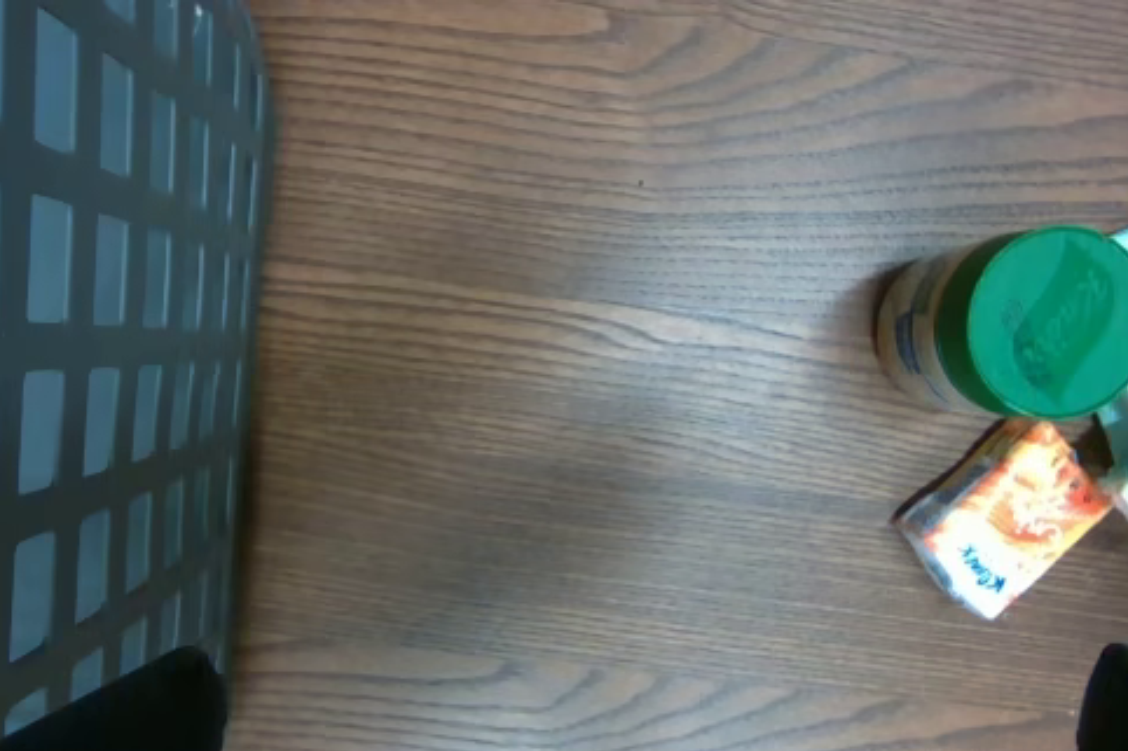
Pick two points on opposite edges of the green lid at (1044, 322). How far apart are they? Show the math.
True span ≈ 6.0 cm
Opposite edges: (1044, 228), (1044, 417)
Apparent span = 417 - 228 = 189 px
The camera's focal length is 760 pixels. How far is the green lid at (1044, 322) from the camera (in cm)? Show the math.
Distance = focal length × true span / apparent span = 760 × 6.0 / 189 = 24.1 cm
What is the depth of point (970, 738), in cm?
35.5
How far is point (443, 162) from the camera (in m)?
0.32
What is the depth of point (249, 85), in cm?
26.0
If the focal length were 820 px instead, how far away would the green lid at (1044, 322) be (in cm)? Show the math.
Distance = focal length × true span / apparent span = 820 × 6.0 / 189 = 26.0 cm
